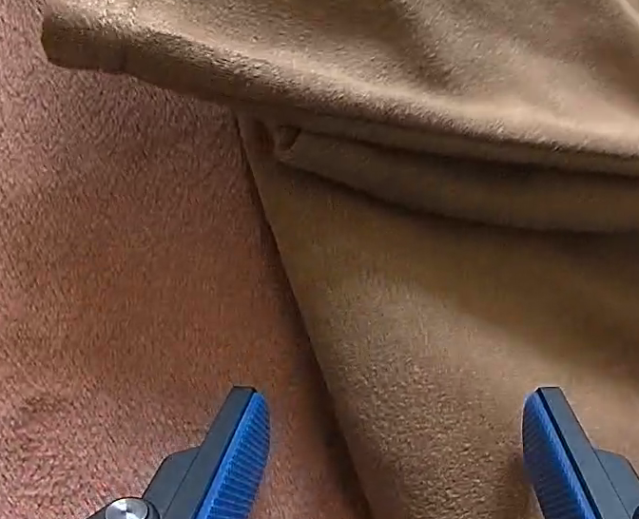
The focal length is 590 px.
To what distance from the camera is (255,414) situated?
0.384 feet

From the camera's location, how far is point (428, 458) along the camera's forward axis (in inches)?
5.23

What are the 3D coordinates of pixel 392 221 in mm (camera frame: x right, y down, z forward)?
(18, -10, 145)

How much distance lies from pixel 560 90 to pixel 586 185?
27 mm

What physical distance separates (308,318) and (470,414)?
0.046 meters

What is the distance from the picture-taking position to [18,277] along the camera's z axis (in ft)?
0.442

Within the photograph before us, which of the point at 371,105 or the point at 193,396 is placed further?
the point at 193,396

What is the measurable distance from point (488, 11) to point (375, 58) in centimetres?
4.0

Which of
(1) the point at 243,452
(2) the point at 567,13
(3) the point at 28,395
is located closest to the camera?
(1) the point at 243,452

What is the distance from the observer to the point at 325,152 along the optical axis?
5.35 inches

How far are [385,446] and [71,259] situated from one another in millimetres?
90

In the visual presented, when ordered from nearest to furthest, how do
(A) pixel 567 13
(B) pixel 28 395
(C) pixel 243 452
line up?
(C) pixel 243 452
(B) pixel 28 395
(A) pixel 567 13

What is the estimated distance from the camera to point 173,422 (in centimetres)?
14.3

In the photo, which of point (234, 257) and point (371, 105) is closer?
point (371, 105)

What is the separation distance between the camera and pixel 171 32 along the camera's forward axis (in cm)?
10.6

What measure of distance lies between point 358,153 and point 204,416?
0.077m

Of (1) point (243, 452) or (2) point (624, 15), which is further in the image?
(2) point (624, 15)

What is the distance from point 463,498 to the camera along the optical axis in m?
0.132

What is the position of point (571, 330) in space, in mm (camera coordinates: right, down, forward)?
(69, 20, 151)

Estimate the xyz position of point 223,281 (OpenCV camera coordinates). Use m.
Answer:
(-0.026, 0.006, 0.156)

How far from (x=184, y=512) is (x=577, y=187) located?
0.120 m

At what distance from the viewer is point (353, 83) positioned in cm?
12.0

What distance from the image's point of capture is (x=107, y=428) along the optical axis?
0.136 m
